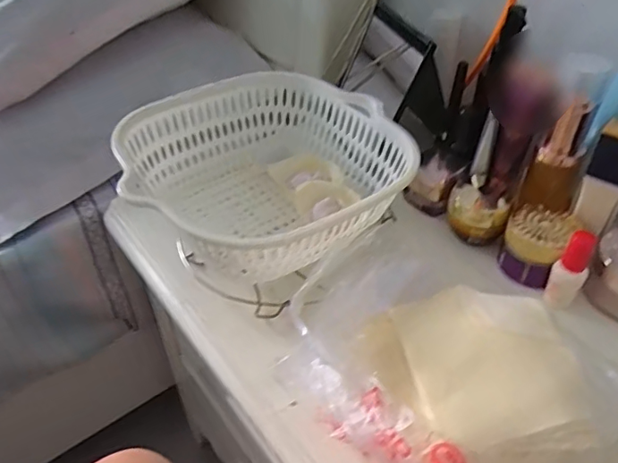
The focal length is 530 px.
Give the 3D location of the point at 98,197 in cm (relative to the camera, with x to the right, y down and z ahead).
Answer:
(-23.9, -3.9, 59.1)

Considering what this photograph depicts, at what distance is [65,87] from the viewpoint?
593 millimetres

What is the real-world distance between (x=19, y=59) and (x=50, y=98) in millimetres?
52

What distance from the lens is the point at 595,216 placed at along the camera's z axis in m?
0.426

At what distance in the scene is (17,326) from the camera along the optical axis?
558 millimetres

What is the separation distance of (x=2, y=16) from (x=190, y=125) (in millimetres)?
259

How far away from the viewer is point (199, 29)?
0.702 m

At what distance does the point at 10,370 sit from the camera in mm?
584

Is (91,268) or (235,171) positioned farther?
(91,268)

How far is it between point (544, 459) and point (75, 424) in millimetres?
649

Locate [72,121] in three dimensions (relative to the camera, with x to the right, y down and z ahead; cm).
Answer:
(-27.0, -12.6, 59.5)

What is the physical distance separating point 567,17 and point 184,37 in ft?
1.477

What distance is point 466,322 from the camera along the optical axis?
1.100 ft

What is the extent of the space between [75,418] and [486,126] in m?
0.651

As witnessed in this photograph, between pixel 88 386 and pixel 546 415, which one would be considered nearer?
pixel 546 415

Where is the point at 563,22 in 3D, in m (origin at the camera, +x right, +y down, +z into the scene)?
(0.230, -0.189, 0.487)

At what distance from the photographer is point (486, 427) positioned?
0.293 metres

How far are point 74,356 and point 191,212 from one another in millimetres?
289

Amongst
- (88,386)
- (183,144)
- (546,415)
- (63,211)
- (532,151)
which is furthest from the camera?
(88,386)

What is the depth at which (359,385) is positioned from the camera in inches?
12.64

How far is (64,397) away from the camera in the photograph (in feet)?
2.267

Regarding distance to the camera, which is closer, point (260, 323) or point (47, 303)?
point (260, 323)

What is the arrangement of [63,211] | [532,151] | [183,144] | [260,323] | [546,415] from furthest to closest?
[63,211]
[183,144]
[532,151]
[260,323]
[546,415]
